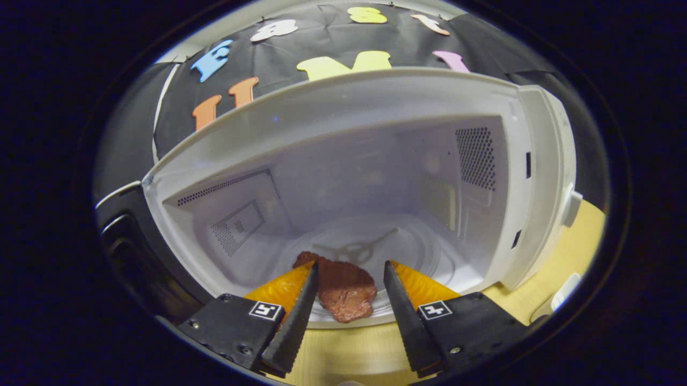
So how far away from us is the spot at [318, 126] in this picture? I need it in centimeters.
Roughly 6.9 centimeters.
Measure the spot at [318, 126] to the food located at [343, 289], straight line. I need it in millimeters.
Roughly 199 millimeters.
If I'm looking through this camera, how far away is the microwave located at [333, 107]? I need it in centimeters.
Roughly 6.5 centimeters.
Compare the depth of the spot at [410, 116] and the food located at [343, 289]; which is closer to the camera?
The spot at [410, 116].
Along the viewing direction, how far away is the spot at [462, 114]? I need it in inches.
Roughly 2.5 inches.
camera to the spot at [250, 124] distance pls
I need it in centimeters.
Roughly 6.6 centimeters.
